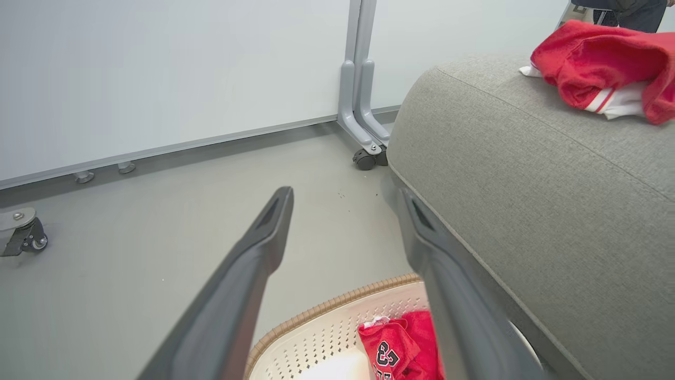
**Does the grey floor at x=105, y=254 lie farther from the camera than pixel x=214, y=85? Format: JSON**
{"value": false}

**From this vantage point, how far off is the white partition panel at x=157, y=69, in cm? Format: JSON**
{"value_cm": 50.7}

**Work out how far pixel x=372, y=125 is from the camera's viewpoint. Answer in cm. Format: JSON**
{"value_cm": 78.4}

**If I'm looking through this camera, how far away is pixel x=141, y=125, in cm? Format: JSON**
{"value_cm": 55.4}

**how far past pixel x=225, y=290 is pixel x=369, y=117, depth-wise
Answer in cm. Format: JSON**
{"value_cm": 74.2}

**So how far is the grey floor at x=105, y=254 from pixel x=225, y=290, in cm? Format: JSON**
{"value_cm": 60.1}

